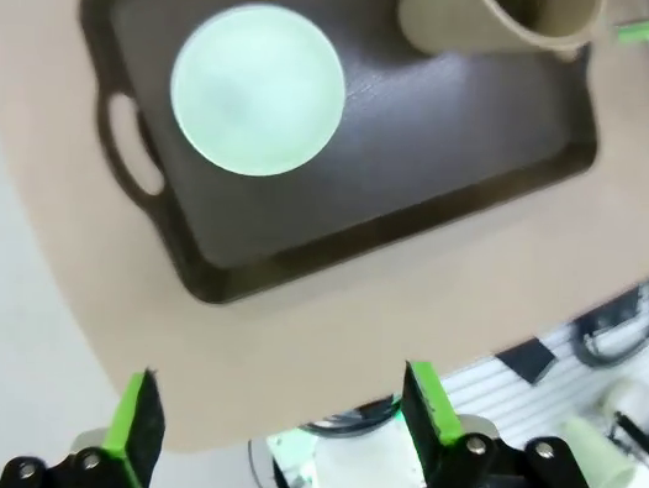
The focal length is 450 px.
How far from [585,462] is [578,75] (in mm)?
591

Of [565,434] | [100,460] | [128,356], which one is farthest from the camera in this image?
[565,434]

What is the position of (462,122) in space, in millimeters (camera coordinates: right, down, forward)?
(117, -103, 360)

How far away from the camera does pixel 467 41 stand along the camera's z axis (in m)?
0.251

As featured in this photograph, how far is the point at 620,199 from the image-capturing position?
0.404m

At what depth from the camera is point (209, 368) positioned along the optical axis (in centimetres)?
40.1

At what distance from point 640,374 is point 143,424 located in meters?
0.879

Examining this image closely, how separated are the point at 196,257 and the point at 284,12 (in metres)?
0.206

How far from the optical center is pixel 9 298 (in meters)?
1.195

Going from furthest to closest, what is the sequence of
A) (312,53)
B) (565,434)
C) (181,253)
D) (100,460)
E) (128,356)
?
(565,434)
(128,356)
(181,253)
(312,53)
(100,460)

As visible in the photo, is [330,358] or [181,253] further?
[330,358]

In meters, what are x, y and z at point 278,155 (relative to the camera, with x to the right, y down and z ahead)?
(-0.032, -0.062, 0.309)

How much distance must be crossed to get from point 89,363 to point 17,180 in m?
1.163

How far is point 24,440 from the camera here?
52.99 inches

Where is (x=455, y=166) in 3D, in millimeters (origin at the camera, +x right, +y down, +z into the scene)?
(113, -67, 370)

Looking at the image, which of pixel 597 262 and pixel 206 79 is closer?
pixel 206 79

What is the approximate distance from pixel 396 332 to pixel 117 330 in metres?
0.261

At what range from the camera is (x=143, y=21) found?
1.015 ft

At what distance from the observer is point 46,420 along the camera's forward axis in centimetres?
133.1

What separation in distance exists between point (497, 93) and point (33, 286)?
1377mm

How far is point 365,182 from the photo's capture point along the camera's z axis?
366 millimetres

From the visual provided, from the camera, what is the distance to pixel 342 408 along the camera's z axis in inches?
16.86
